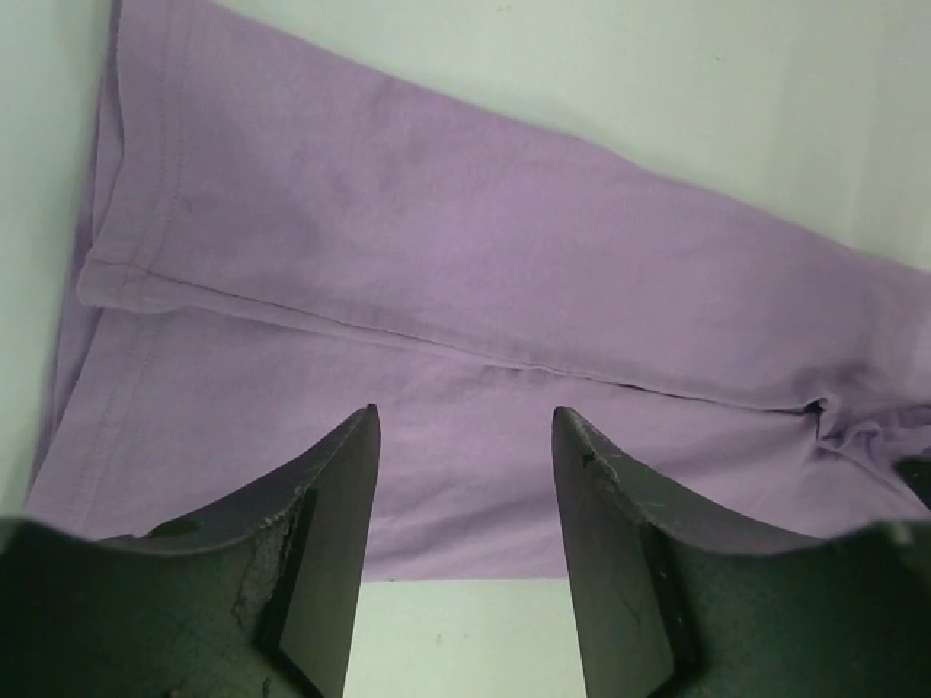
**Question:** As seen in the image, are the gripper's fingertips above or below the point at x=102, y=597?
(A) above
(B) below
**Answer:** (A)

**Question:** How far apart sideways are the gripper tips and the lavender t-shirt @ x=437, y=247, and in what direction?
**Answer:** left: 0.010 m

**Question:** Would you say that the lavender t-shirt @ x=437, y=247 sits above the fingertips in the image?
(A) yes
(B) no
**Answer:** (A)

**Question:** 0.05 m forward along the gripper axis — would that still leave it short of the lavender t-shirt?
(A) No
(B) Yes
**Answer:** (B)

